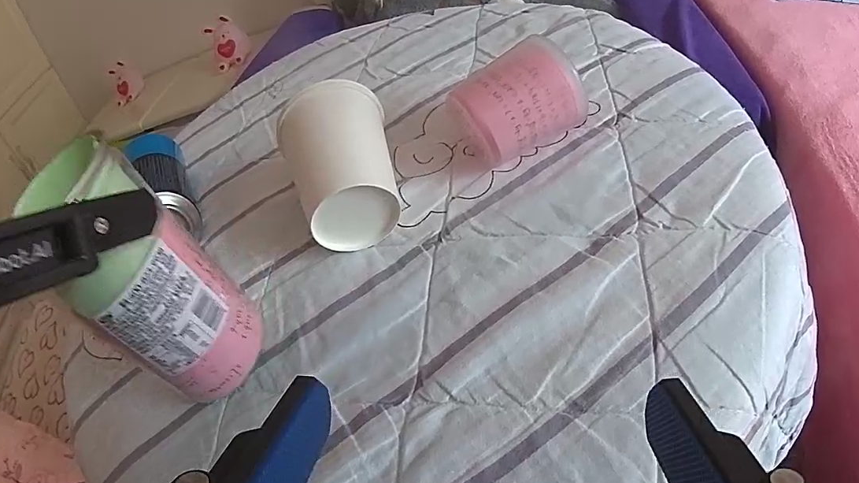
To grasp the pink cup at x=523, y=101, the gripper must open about 7.2 cm.
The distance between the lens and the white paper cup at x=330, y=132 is 26.5 cm.
